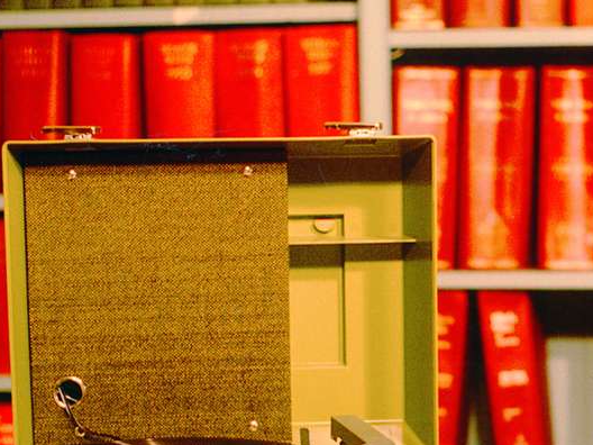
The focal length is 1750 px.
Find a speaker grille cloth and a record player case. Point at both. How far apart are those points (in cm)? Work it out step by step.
Speaker grille cloth: pixel (160, 298), depth ≈ 171.3 cm
Record player case: pixel (226, 361), depth ≈ 172.2 cm
Difference in the image plane ≈ 8.8 cm
Depth difference = 172.2 - 171.3 = 0.9 cm
Total distance = √(difference in the image plane² + depth difference²) = √(8.8² + 0.9²) = 8.8 cm
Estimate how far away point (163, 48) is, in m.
2.393
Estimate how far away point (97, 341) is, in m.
1.700
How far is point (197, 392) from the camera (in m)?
1.730
